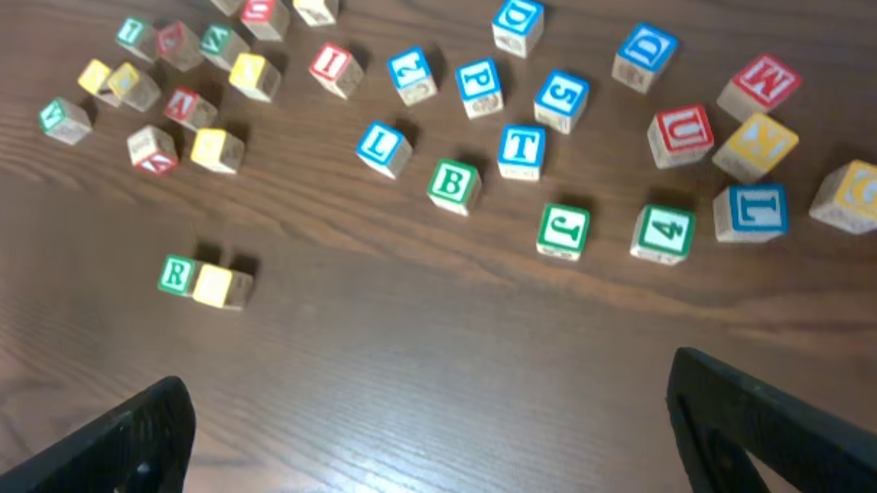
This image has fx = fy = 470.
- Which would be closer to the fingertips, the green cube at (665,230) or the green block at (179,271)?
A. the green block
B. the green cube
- B
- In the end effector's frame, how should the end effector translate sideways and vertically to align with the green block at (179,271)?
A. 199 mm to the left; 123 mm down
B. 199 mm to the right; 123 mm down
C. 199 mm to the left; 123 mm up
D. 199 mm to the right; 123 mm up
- A
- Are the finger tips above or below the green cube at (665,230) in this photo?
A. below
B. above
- A
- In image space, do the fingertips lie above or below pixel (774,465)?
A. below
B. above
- B
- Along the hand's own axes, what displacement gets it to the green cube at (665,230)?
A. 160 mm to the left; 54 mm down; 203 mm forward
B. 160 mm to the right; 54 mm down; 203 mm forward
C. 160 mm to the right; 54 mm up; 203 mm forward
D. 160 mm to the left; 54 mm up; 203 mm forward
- B
